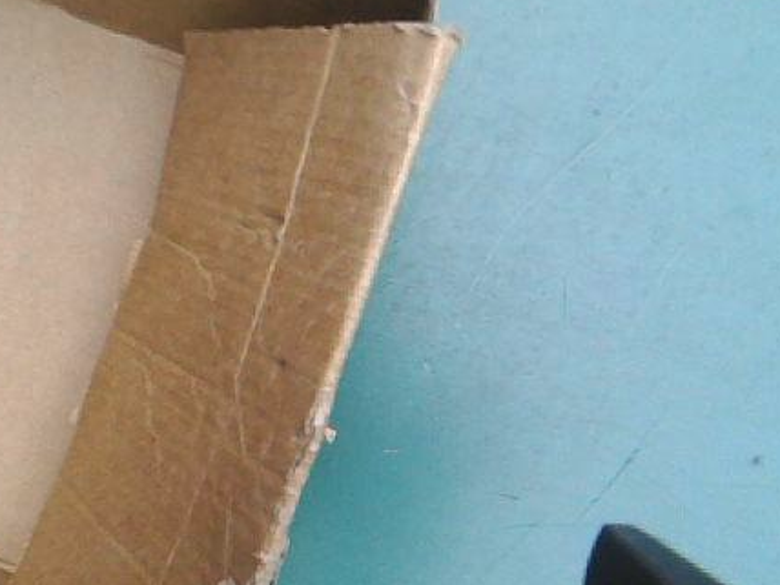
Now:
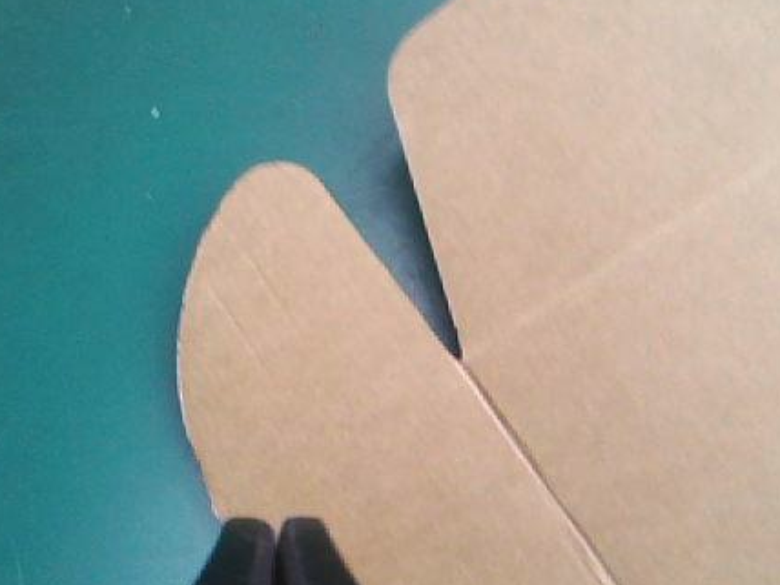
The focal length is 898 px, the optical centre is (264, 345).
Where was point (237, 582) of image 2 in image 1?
on the gripper
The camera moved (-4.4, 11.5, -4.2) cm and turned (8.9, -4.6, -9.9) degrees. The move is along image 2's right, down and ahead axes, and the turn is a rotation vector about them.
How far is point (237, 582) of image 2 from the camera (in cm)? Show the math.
Same point in image 1: it moves with the camera, so can't triangulate
Depth by eye ~ 9.8 cm
